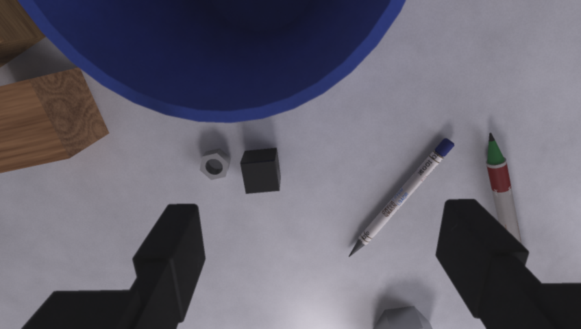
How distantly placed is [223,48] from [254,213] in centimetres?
12.1

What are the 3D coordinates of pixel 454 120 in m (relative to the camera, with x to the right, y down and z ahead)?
(0.096, -0.026, 0.200)

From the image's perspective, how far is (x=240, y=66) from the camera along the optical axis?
11.8 cm

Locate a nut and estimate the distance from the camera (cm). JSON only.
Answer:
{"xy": [212, 171], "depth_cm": 21.1}

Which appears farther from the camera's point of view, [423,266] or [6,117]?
[423,266]

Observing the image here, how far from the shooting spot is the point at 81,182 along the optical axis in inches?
8.68

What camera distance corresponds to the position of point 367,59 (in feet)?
0.613

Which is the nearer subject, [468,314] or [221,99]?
[221,99]

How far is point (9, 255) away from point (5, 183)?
6.0 centimetres

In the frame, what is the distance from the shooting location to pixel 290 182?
0.715ft

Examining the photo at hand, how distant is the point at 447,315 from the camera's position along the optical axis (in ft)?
0.858

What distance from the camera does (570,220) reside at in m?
0.226

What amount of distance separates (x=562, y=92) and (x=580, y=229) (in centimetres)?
10.0

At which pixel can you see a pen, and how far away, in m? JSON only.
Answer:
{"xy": [403, 193], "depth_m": 0.212}

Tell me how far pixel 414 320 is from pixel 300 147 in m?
0.154

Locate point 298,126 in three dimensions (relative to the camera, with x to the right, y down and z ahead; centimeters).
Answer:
(0.5, -2.3, 20.3)

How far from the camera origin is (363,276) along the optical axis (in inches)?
9.75

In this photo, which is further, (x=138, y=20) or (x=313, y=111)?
(x=313, y=111)

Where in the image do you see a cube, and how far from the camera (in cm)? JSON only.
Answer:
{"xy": [261, 171], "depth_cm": 19.3}

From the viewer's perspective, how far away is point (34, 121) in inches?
6.40
